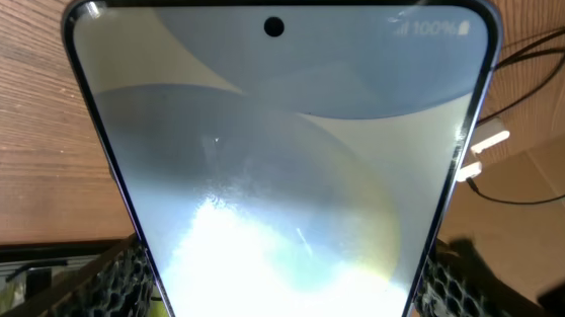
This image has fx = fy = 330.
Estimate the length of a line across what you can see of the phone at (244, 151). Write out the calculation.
Real size ≈ 7.6 cm
Endpoints: (105, 152), (463, 150)
Size in pixels = √((463 − 105)² + (152 − 150)²) = 358 px
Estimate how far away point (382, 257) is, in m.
0.09
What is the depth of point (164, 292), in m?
0.10
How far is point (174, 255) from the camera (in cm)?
8.8
